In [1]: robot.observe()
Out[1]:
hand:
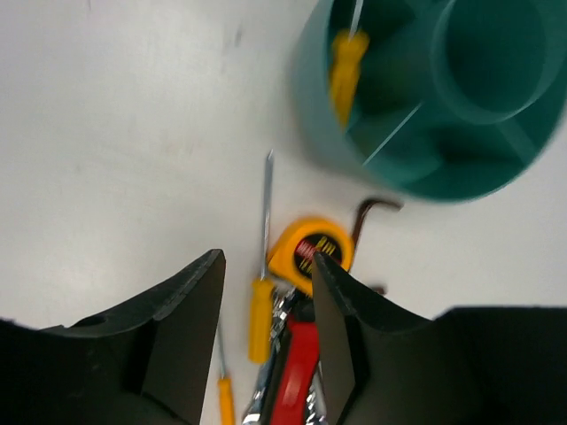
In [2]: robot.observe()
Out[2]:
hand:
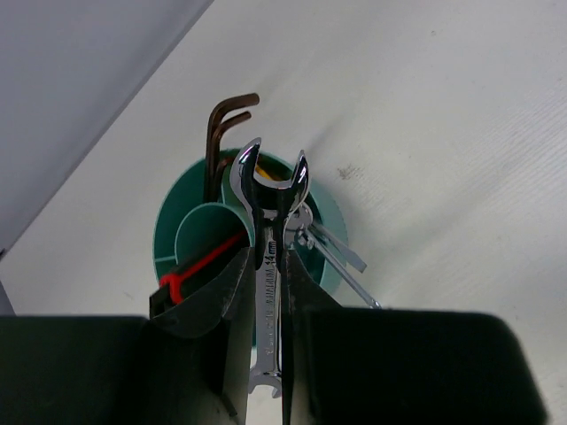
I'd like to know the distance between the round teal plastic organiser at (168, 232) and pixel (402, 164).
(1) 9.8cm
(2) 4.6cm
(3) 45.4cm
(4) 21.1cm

(4) 21.1cm

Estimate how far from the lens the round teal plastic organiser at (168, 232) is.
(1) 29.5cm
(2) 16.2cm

(1) 29.5cm

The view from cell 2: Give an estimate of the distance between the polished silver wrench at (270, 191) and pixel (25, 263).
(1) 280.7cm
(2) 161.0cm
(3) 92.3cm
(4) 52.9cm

(4) 52.9cm

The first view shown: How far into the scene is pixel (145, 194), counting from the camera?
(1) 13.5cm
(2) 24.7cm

(2) 24.7cm

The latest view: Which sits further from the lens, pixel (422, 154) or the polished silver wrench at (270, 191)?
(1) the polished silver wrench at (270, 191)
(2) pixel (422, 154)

(2) pixel (422, 154)

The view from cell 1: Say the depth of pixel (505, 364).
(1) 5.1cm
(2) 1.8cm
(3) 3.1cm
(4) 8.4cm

(3) 3.1cm

